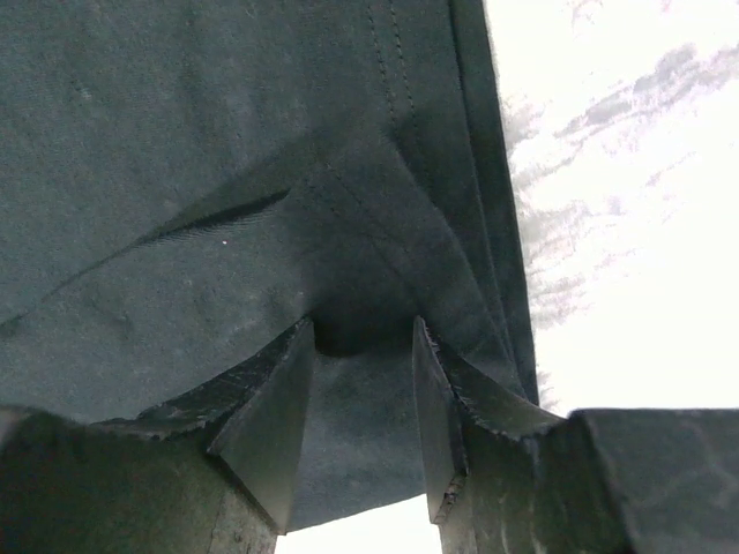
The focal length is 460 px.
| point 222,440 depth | 6.6 cm |
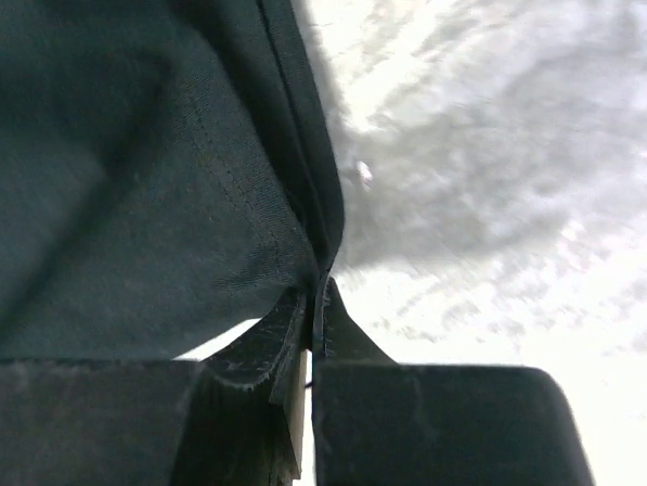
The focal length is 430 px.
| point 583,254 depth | 15.3 cm |
